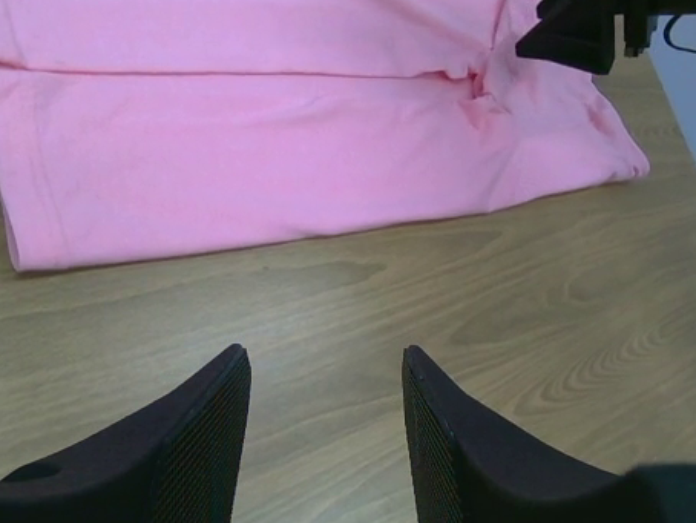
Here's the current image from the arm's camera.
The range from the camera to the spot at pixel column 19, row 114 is 30.7 cm.
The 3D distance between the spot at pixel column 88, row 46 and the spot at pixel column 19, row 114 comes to 6.2 cm.
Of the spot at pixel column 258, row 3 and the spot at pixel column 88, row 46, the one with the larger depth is the spot at pixel column 258, row 3.
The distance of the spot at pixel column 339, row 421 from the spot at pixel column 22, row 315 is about 18.2 cm.
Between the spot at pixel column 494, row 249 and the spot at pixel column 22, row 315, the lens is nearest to the spot at pixel column 22, row 315.
